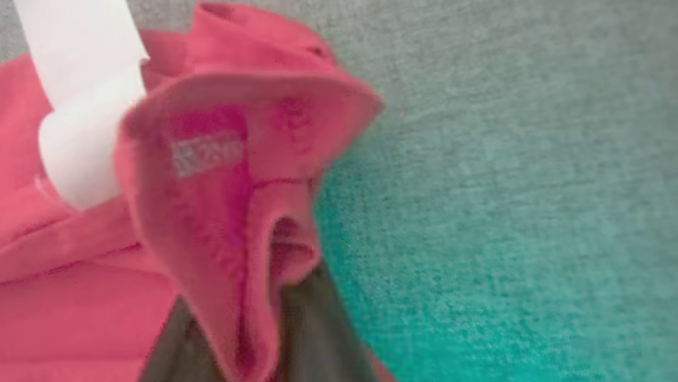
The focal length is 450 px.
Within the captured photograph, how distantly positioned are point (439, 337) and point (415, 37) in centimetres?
6.4

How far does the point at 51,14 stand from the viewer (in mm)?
92

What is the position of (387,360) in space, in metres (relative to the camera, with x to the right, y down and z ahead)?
(0.010, 0.035, 0.098)

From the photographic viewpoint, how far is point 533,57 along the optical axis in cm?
10.0

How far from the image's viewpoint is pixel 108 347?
102 millimetres

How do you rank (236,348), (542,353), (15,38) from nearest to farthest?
1. (236,348)
2. (542,353)
3. (15,38)

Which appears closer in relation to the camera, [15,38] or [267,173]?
[267,173]

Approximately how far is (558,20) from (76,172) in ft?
0.338

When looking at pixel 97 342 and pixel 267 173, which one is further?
pixel 97 342

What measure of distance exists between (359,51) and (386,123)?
0.018 m

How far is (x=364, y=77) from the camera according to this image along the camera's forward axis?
105mm

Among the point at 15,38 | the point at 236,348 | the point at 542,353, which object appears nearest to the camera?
the point at 236,348

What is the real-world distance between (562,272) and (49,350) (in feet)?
0.386

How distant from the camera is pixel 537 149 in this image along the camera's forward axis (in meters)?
0.098

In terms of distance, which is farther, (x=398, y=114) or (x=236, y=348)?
(x=398, y=114)

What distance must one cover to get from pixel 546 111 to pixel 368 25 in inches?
1.64

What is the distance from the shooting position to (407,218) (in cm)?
10.0

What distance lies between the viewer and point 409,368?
3.81 inches

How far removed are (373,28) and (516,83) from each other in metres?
0.032

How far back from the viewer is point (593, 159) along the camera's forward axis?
97 mm

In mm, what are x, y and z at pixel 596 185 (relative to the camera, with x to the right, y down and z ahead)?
(48, -1, 96)

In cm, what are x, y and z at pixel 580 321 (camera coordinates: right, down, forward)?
(4.4, 2.4, 9.4)

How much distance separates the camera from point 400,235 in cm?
10.0
